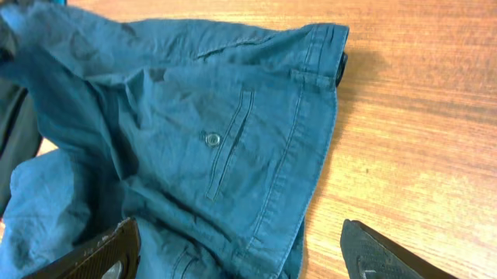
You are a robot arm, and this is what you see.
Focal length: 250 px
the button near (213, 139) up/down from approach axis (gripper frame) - down by 4.0 centimetres
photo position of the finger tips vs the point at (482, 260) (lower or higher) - higher
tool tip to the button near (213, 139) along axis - 17.2 centimetres
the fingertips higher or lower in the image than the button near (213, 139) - lower
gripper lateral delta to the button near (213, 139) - left by 3.6 centimetres
